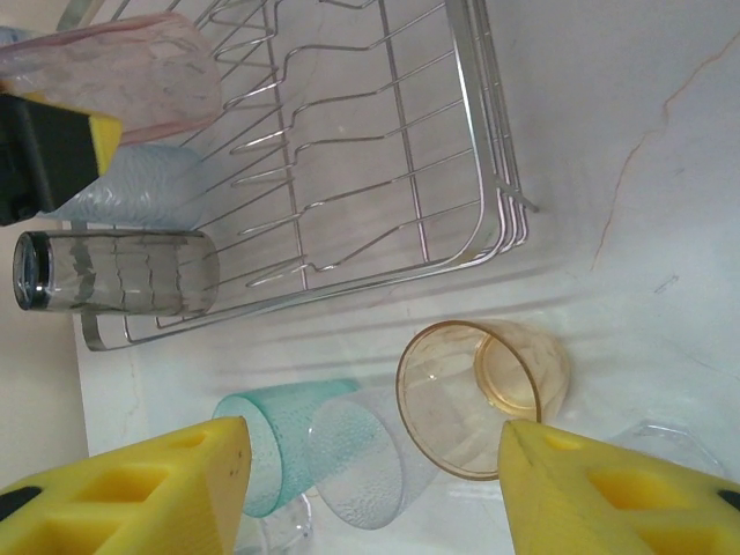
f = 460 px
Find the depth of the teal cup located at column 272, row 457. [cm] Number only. 26.5
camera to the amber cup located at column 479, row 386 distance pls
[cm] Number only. 28.1
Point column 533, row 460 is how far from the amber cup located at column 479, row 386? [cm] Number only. 21.2
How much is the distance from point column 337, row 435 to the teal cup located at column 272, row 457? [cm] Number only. 4.3
